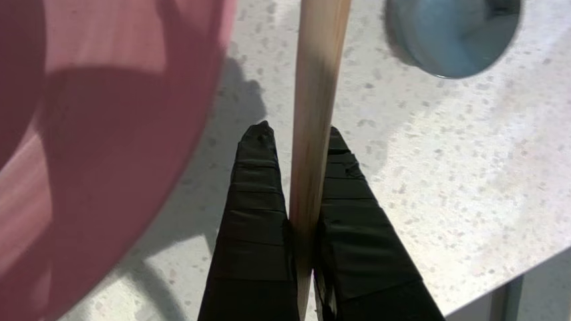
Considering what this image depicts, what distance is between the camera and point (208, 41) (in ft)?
0.363

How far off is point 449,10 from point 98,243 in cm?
13.9

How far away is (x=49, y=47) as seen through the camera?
10.6 centimetres

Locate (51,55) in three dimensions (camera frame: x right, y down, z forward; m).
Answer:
(-0.061, -0.027, 0.107)

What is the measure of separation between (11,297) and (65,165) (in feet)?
0.121

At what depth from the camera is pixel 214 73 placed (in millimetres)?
111

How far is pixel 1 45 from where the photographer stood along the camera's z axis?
0.102m

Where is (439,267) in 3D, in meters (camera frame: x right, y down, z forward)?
(0.080, 0.057, 0.237)

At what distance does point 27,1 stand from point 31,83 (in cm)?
2.0

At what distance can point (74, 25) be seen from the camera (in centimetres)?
10.7

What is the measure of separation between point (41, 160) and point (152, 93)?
0.035 meters

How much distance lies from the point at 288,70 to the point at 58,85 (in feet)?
0.232

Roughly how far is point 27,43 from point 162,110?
0.038 meters

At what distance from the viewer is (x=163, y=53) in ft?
0.375

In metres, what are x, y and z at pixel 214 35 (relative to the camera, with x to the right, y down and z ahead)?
(-0.019, -0.032, 0.110)

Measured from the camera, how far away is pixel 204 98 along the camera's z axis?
113mm

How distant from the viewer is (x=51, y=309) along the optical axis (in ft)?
0.346

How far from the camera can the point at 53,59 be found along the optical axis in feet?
0.353
